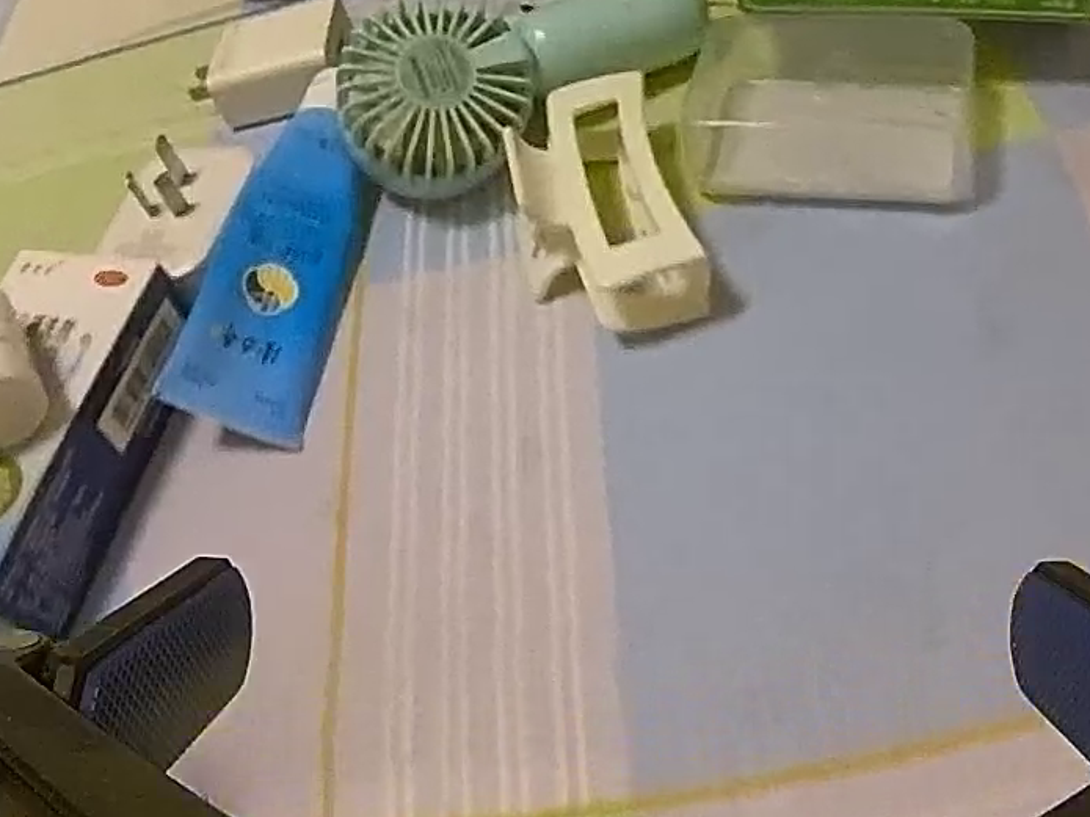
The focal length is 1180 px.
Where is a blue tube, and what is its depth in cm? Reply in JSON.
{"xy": [245, 369], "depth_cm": 34.0}
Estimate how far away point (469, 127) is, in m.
0.360
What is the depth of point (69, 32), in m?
0.512
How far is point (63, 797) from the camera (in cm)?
6.6
